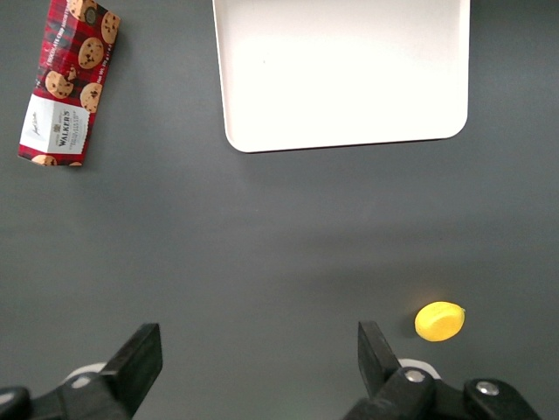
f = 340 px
Does pixel [237, 24] fall at a range of less than 30 centimeters from the camera? Reply YES or NO.
NO
Checking: how far is pixel [347, 161] from my camera right now (cm)?
53.6
Work out how far pixel [493, 253] is from the camera's viewpoint. [cm]
56.2
Between pixel [237, 24] and pixel [347, 161], how far is it (cm)?
26.2
